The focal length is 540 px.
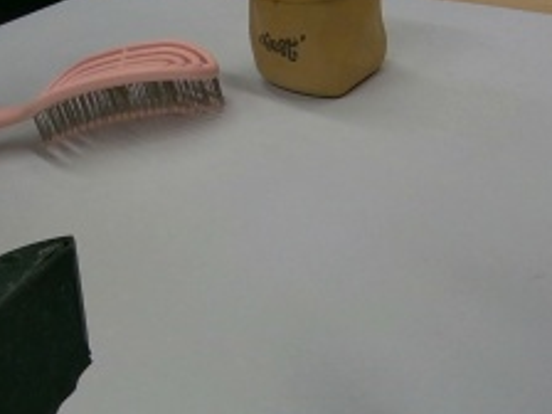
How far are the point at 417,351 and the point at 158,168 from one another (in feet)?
0.581

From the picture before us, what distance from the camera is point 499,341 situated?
17.2 centimetres

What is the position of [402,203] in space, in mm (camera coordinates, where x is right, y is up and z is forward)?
(56, 2, 235)

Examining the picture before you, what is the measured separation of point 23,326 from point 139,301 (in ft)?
0.482

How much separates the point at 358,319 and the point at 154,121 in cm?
20.6

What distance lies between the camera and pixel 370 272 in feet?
0.677

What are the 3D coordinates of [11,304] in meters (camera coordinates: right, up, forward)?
(-0.035, -0.013, 0.072)

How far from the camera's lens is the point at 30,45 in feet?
1.658

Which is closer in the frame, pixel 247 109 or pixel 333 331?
pixel 333 331

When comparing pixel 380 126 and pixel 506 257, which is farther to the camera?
pixel 380 126

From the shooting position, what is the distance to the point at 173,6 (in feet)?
1.718

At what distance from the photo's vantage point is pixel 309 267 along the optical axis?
0.215 m

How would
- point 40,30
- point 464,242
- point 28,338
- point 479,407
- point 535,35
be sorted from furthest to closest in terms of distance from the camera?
point 40,30 → point 535,35 → point 464,242 → point 479,407 → point 28,338

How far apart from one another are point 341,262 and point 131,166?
0.476ft

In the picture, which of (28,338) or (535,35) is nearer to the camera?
(28,338)

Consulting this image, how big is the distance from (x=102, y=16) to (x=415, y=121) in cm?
38.4

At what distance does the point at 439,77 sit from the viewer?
0.318 meters

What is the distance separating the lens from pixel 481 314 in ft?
0.596

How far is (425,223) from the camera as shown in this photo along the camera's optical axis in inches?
8.75

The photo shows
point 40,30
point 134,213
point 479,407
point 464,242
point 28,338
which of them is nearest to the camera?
point 28,338

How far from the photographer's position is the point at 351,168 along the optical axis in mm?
262

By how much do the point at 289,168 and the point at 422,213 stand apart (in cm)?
7.4

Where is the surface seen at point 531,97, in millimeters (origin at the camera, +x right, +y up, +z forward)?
(137, 59, 283)
